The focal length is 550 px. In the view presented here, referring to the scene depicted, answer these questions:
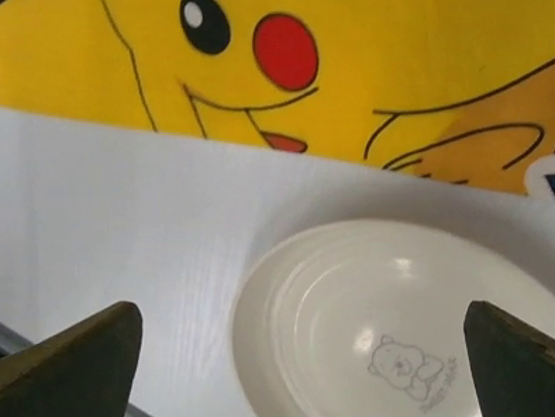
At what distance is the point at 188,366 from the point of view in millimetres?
384

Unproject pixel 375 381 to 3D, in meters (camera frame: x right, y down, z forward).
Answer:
(0.056, 0.098, 0.305)

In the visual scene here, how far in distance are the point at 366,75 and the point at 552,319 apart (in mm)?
136

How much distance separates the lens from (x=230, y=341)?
1.046 ft

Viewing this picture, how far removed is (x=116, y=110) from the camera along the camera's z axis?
12.34 inches

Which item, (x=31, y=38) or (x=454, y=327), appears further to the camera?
(x=31, y=38)

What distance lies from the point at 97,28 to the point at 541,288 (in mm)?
252

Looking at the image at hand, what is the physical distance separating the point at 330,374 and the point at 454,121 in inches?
6.64

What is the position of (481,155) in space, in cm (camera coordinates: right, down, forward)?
(8.4, -2.2, 22.4)

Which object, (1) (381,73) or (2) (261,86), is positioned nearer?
(1) (381,73)

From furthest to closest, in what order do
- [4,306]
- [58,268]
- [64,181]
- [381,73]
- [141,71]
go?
[4,306] → [58,268] → [64,181] → [141,71] → [381,73]

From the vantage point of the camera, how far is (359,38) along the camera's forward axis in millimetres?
230

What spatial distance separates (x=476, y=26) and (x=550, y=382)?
15.3cm

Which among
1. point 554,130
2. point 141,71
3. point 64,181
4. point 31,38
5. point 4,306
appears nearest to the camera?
point 554,130

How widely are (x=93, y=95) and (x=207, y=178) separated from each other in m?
0.081

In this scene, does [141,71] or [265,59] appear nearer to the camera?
[265,59]

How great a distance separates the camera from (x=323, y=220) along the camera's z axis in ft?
0.900

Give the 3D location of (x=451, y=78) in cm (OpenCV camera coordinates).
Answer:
(7.0, -5.2, 21.8)

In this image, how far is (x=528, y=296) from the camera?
0.238m

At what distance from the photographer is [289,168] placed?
271mm

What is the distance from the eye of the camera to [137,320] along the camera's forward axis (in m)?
0.150

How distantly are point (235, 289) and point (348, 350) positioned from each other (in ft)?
0.247

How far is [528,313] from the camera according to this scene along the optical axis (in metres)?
0.241
